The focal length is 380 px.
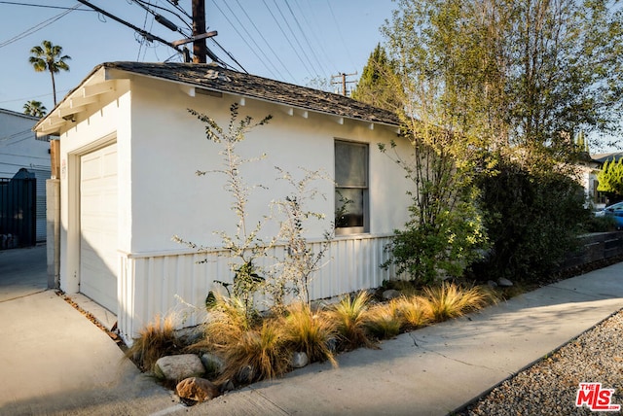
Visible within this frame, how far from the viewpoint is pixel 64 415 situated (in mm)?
3115

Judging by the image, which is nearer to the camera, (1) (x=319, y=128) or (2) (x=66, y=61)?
(1) (x=319, y=128)

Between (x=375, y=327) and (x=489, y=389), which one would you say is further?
(x=375, y=327)

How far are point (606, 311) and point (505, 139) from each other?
3.50 meters

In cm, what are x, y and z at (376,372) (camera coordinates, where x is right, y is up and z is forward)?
(65, -166, 384)

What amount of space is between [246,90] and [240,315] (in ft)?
9.98

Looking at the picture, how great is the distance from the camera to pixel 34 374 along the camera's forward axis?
3.84m

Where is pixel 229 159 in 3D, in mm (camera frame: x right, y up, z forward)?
(-1124, 658, 5215)

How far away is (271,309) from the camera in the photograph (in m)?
4.74

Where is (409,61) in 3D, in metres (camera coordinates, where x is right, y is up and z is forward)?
(1.79, 2.68, 6.98)

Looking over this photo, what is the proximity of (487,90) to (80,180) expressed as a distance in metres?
7.85

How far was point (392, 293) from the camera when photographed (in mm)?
6602

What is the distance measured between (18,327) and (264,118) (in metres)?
4.49

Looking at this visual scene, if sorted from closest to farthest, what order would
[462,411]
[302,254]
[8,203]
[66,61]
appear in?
1. [462,411]
2. [302,254]
3. [8,203]
4. [66,61]

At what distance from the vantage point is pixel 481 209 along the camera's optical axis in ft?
24.4

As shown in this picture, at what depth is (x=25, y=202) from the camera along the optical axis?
13.7m

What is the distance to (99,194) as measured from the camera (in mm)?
6109

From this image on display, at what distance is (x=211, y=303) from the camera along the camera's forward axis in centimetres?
488

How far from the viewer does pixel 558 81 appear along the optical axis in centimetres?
725

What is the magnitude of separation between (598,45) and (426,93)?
327cm

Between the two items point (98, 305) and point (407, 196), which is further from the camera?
point (407, 196)

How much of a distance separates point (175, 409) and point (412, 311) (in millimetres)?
3366

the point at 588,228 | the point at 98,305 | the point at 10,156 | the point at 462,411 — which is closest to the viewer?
the point at 462,411
